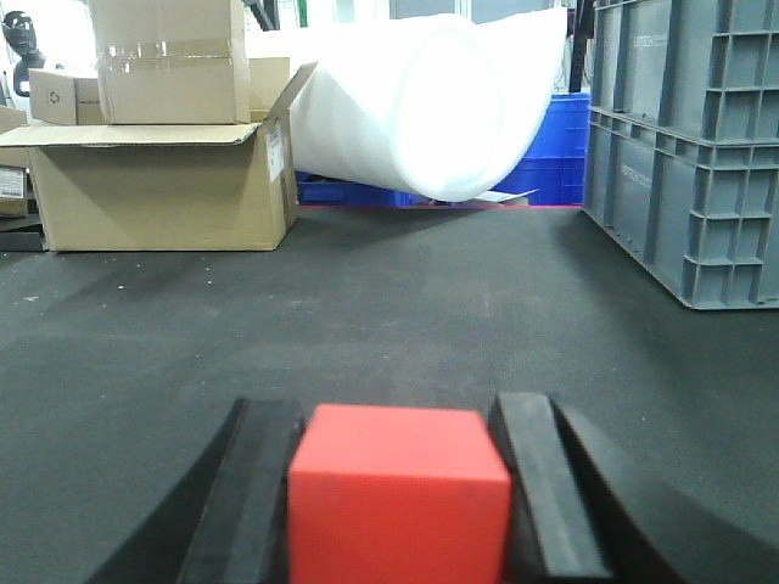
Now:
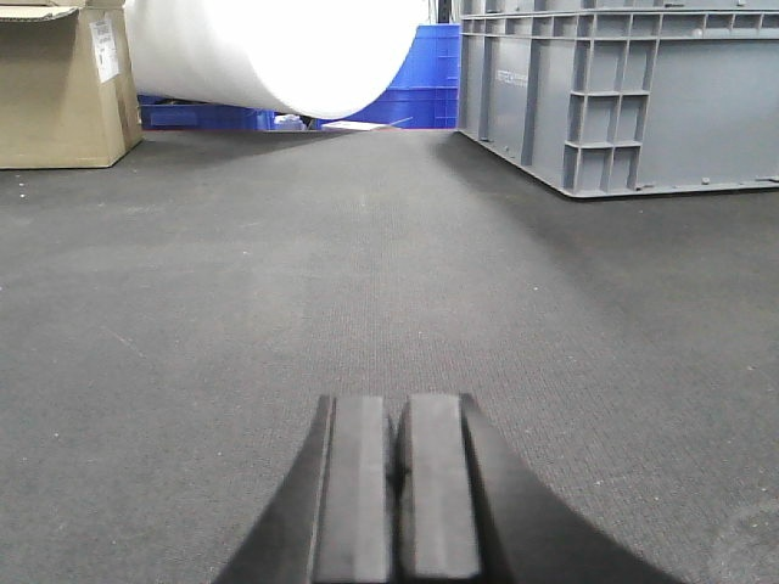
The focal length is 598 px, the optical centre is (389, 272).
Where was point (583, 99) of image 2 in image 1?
[702, 220]
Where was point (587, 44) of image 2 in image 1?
[706, 171]
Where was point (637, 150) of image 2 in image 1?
[759, 267]
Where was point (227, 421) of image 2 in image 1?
hidden
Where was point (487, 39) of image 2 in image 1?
[613, 135]
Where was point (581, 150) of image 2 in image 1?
[700, 266]
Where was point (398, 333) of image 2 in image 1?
hidden
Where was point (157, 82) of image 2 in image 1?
[312, 166]
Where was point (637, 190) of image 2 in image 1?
[759, 304]
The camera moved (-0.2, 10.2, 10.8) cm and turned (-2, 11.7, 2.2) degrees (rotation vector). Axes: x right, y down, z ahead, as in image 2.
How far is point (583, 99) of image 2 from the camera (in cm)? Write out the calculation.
In image 1: (702, 220)
Lens distortion: small
Without the rotation = (702, 220) rotated by (2, -11.7, -2.2) degrees = (558, 195)
Disparity in y = 195 − 99 = 96 px
Pixels from centre = 195 − 272 = -77 px
Depth = (focal length × move down − pixels from centre × move ahead) ÷ disparity = (598 × 10.2 − (-77) × 10.8) ÷ 96 = (6099.6 − (-831.6)) ÷ 96 = 6931.2 ÷ 96 = 72.2 cm
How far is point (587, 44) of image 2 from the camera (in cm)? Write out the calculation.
In image 1: (706, 171)
Lens distortion: small
Without the rotation = (706, 171) rotated by (2, -11.7, -2.2) degrees = (560, 149)
Disparity in y = 149 − 44 = 105 px
Pixels from centre = 149 − 272 = -123 px
Depth = (focal length × move down − pixels from centre × move ahead) ÷ disparity = (598 × 10.2 − (-123) × 10.8) ÷ 105 = (6099.6 − (-1328.4)) ÷ 105 = 7428 ÷ 105 = 70.7 cm
